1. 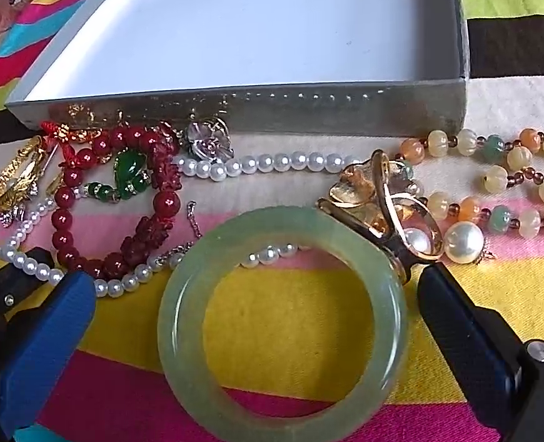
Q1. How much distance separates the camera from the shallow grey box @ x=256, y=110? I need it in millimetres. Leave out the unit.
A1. 156

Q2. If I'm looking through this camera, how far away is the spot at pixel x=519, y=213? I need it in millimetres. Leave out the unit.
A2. 117

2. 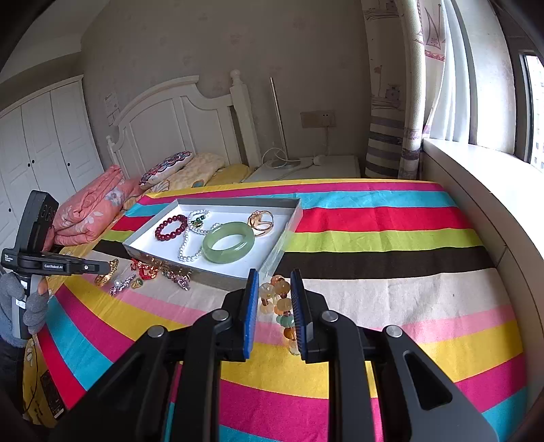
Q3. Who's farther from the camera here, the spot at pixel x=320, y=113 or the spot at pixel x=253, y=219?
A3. spot at pixel x=320, y=113

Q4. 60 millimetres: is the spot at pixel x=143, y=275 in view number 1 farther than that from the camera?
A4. Yes.

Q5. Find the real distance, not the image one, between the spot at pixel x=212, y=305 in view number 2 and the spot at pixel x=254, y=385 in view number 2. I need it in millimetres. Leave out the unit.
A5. 108

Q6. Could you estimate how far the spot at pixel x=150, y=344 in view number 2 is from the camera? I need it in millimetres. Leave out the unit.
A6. 56

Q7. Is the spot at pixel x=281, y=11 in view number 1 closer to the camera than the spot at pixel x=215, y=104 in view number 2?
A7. Yes.

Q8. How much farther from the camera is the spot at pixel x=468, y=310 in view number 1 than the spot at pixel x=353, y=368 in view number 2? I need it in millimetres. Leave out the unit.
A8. 35

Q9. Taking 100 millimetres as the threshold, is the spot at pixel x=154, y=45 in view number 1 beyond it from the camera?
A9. Yes.

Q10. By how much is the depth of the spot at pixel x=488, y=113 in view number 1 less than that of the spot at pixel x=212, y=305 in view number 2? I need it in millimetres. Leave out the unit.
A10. 83

